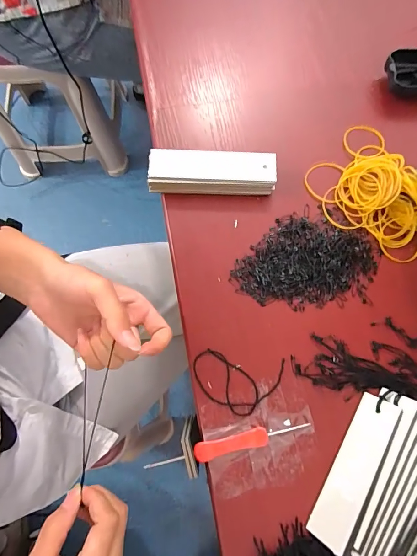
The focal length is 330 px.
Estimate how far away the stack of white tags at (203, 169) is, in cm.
34.7
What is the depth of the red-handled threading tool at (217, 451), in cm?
29.8
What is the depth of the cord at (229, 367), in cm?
31.0
